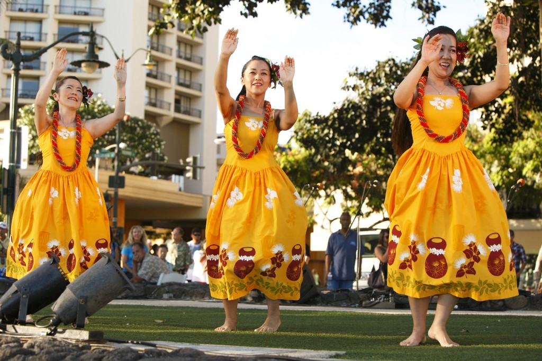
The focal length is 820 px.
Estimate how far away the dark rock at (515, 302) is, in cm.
991.4
